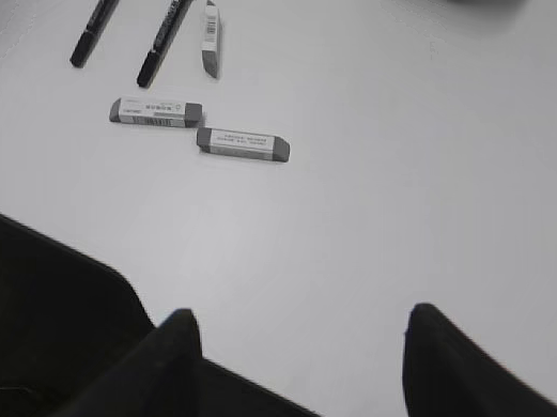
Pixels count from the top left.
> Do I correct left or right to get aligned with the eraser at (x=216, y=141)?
Left.
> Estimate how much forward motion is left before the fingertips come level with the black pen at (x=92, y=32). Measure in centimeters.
32.9 centimeters.
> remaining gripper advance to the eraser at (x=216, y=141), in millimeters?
258 millimeters.
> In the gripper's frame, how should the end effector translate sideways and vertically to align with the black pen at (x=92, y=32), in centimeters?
15.4 centimeters to the left, 4.9 centimeters up.
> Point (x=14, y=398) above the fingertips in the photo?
No.
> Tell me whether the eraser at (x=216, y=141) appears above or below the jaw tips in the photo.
Above.
